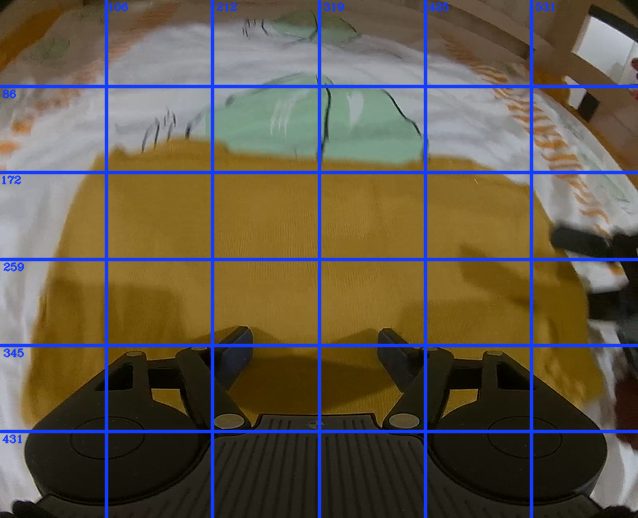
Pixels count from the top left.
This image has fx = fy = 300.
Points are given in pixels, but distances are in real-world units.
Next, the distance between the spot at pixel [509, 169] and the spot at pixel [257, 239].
approximately 11.3 inches
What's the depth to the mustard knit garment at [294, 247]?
approximately 6.8 inches
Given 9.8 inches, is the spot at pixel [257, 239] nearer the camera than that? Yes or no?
yes
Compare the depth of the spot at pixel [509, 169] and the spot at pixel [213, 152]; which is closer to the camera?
the spot at pixel [213, 152]
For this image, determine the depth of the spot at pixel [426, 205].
approximately 8.1 inches
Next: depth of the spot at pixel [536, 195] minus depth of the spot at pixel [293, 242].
approximately 2.1 inches
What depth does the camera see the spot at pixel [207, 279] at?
approximately 6.0 inches
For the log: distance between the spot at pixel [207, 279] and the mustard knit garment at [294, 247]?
approximately 2.1 inches
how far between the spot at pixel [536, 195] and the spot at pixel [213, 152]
approximately 12.0 inches
